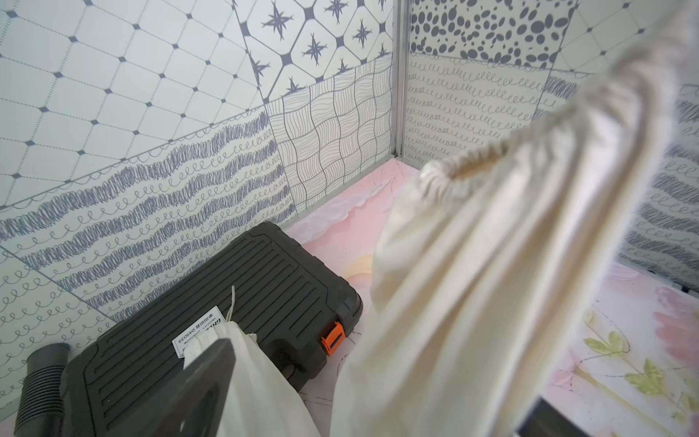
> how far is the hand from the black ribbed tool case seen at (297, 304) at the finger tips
The gap is 30.2 cm.
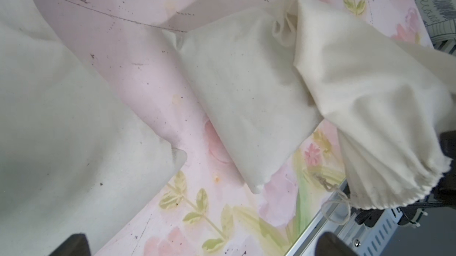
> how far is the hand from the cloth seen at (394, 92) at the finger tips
The gap is 15.4 cm.
